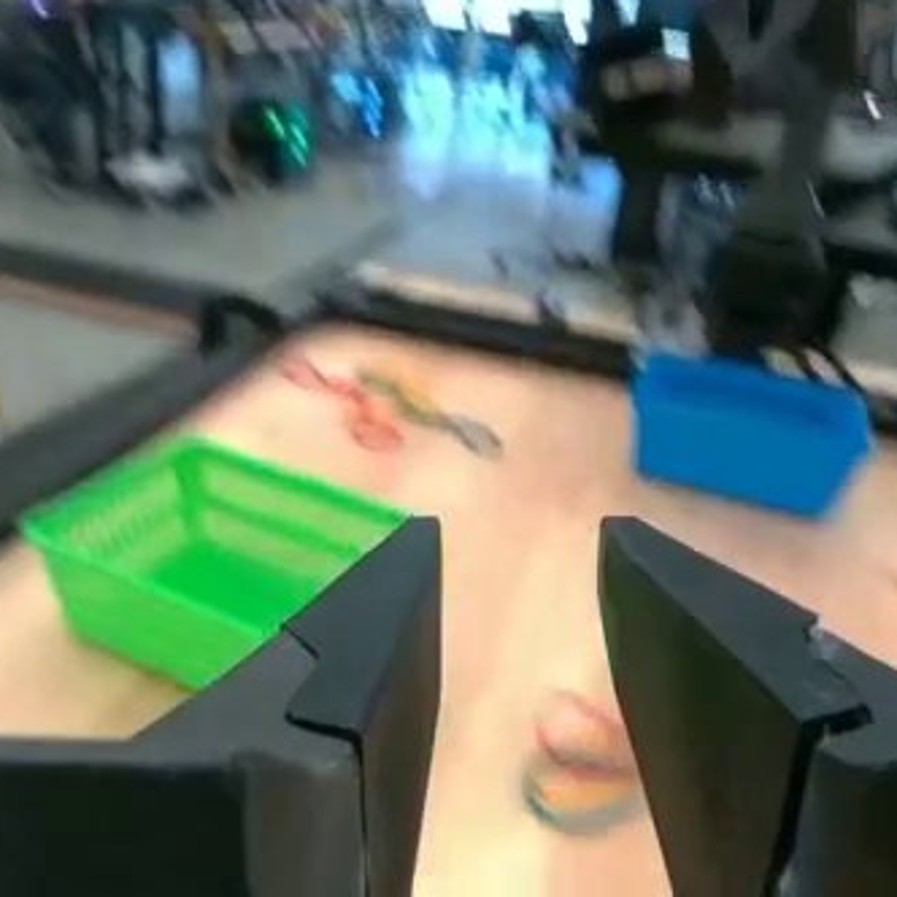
Determine the physical width of the blue basket @ x=749, y=436. Answer in millimeters. Approx. 139 millimetres.
the depth at the green basket @ x=198, y=541 in millimeters? Approx. 463 millimetres.
How far is the green basket @ x=198, y=541 to the blue basket @ x=749, y=436 in millimeters? Approx. 340 millimetres.
